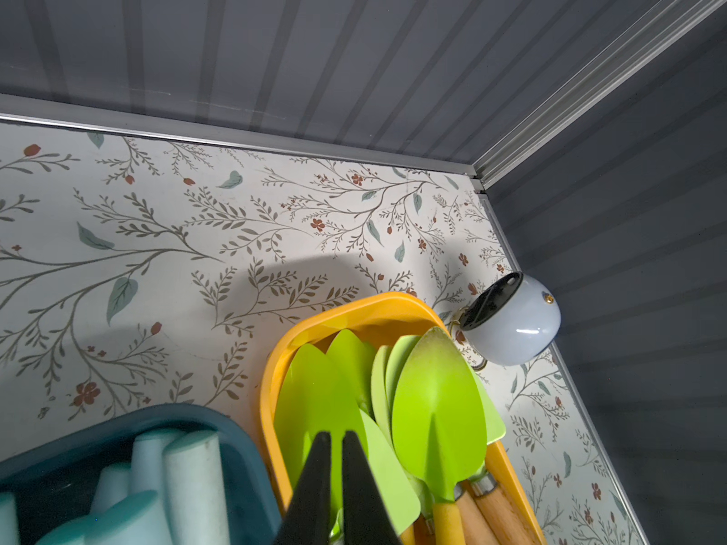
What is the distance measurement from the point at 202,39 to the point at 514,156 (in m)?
0.496

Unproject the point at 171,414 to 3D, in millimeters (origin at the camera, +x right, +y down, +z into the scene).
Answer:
(-94, 65, 141)

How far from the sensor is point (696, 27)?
0.391 metres

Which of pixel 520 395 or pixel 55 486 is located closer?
pixel 55 486

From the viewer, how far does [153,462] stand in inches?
5.60

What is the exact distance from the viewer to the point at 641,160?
17.12 inches

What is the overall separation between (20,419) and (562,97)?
654mm

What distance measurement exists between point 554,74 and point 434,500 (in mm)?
500

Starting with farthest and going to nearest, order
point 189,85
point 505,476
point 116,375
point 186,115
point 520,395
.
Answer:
1. point 520,395
2. point 186,115
3. point 189,85
4. point 505,476
5. point 116,375

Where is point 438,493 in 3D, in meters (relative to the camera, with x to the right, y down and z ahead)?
(0.050, 0.141, 0.216)

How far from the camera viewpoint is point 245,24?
246 millimetres

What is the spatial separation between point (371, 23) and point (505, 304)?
0.270 metres

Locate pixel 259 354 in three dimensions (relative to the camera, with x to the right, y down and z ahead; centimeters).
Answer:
(-8.3, 6.0, 23.5)

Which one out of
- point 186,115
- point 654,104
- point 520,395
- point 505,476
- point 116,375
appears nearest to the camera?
point 116,375

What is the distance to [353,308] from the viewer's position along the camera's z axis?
21.8 centimetres

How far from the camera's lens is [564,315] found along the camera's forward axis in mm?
519

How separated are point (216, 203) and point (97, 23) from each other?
0.143 meters

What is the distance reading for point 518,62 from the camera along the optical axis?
396 mm

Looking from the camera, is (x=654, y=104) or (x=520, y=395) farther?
(x=654, y=104)

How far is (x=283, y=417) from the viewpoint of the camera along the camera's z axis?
209 mm

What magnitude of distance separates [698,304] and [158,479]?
56.6 centimetres

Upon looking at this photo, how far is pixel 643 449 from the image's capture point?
0.459 m

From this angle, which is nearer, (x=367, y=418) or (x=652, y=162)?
(x=367, y=418)
